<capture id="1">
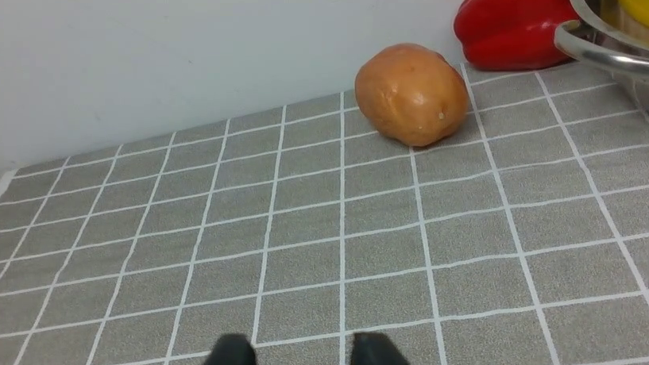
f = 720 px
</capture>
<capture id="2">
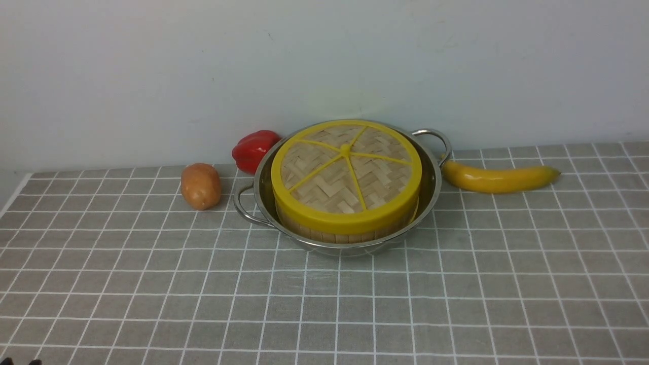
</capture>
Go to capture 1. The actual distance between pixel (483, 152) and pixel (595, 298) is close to 14.6 centimetres.
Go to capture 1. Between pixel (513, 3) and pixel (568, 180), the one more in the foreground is pixel (568, 180).
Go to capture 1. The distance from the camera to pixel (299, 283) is 40.5 centimetres.
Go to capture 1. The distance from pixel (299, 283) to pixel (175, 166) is 19.6 centimetres.
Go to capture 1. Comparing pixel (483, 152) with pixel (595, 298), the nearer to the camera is pixel (595, 298).
